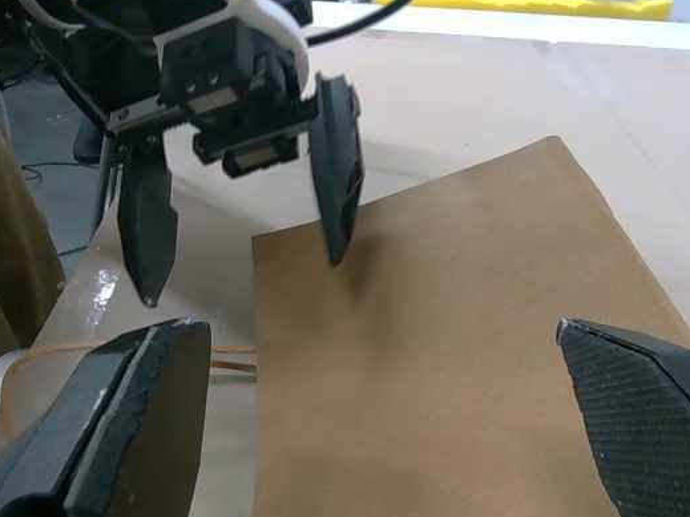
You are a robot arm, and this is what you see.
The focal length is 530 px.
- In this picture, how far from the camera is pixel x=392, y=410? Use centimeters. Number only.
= 16.0
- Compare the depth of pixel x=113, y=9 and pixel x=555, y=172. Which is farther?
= pixel x=555, y=172
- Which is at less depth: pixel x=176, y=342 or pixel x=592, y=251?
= pixel x=176, y=342
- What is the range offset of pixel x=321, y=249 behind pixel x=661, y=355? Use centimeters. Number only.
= 14.3
